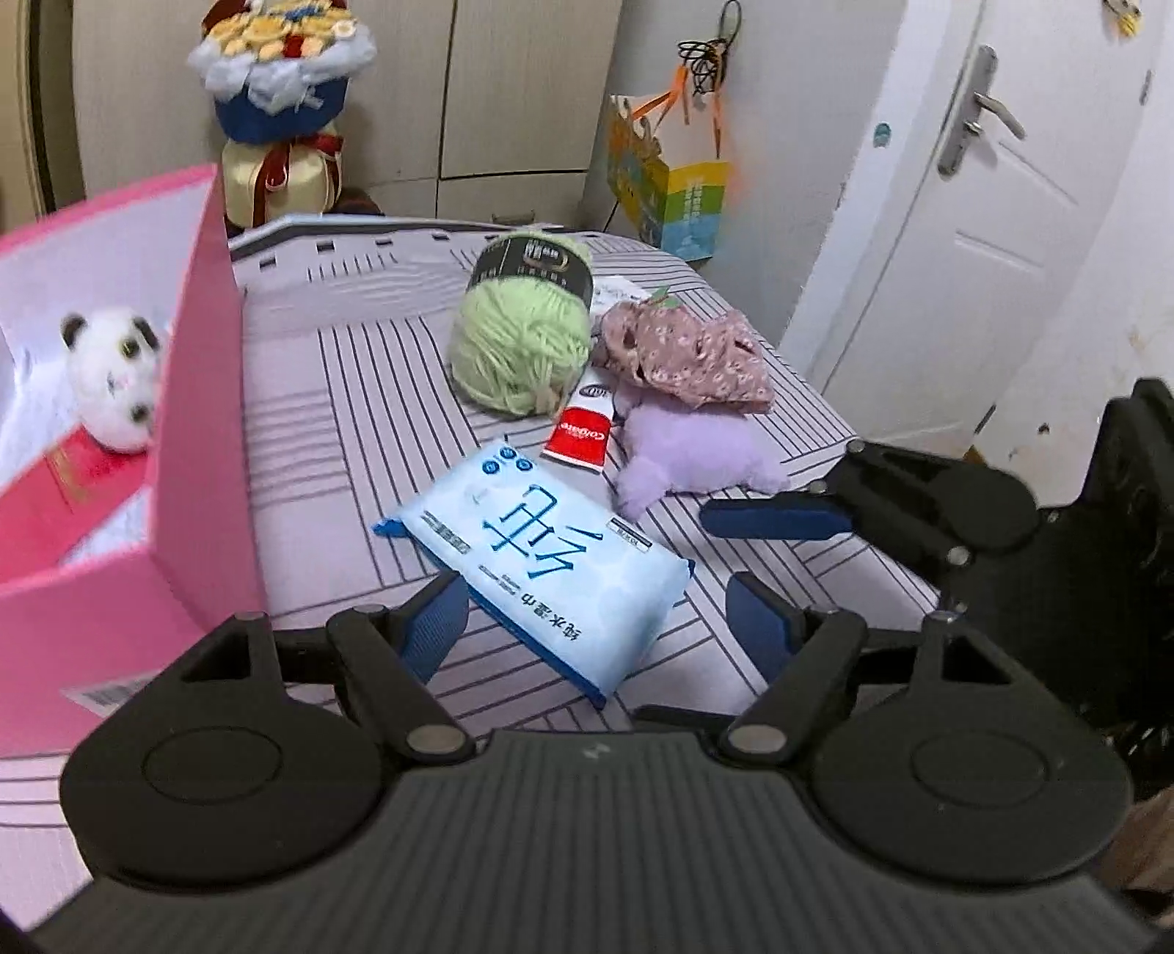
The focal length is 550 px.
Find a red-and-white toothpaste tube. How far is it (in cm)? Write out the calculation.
Pixel: (583, 430)
Edges: (561, 411), (611, 431)
Apparent size = √((611 − 561)² + (431 − 411)²) = 54 px
Actual size ≈ 3.0 cm
Depth = focal length × actual size ÷ apparent size = 550 × 3.0 ÷ 54 = 30.6 cm
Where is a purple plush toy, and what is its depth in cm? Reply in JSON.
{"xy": [690, 459], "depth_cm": 27.1}
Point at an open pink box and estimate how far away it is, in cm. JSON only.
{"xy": [198, 412], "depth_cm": 15.3}
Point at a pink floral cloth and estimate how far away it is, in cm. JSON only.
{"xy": [690, 353], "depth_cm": 26.8}
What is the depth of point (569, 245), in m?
0.312
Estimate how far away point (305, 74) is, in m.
0.493
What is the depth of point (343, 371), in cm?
30.2
